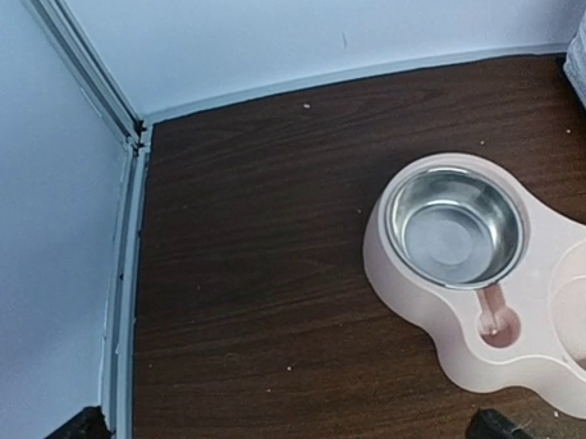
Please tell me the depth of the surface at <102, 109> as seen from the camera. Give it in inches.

About 20.3 in from the camera.

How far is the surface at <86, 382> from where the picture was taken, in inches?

14.7 in from the camera.

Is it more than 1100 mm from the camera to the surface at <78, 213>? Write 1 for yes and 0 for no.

0

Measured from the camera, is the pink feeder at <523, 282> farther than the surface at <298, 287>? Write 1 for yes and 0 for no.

0

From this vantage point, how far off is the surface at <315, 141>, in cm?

It's about 47.0 cm away.

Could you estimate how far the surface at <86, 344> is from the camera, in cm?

I'd say 39.3 cm.

